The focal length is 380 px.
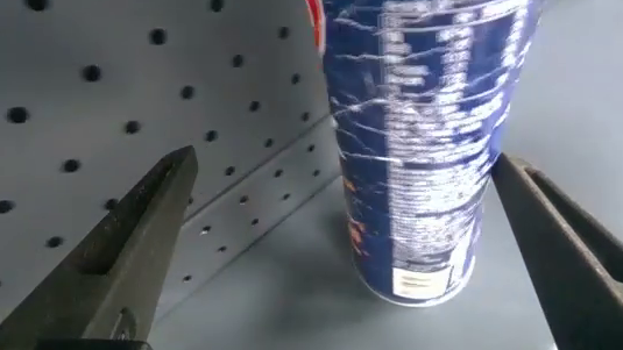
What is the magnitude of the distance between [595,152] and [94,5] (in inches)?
11.63

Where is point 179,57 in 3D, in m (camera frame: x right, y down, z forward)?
(-0.047, -0.042, 0.136)

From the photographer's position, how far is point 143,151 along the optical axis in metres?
0.146

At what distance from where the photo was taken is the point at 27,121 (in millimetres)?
114

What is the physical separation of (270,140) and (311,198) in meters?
0.065

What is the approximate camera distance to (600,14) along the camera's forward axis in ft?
1.110

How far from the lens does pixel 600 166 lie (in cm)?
24.8

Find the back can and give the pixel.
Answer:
(431, 145)

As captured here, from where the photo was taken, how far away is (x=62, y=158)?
12.7 centimetres

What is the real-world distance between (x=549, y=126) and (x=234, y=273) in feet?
0.796

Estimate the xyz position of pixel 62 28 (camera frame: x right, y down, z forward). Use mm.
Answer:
(-70, -41, 108)

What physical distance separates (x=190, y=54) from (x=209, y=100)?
0.069 feet

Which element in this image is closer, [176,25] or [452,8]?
[452,8]

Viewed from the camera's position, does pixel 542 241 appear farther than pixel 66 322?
Yes

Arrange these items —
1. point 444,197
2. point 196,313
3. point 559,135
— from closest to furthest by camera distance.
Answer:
point 444,197
point 196,313
point 559,135

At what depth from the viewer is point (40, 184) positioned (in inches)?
4.97

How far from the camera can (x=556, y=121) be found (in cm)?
27.8

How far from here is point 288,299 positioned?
206 mm
